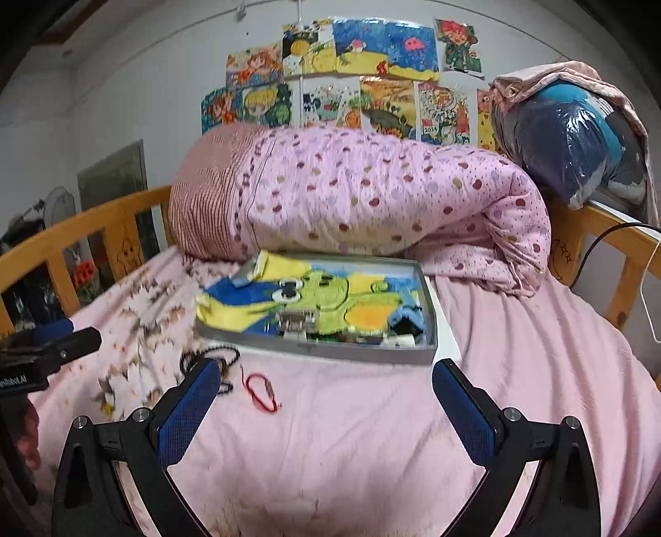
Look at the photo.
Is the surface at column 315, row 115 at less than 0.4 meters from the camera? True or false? False
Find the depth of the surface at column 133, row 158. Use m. About 1.087 meters from the camera.
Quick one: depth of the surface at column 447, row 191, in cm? 37.9 centimeters or so.
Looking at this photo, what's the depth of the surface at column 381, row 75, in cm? Estimated at 83.4 centimeters.
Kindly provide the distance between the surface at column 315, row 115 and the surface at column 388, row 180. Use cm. Straight line: 82.1 centimeters.
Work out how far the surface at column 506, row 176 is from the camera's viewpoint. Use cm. The camera is 33.7 centimeters from the surface at column 506, row 176.
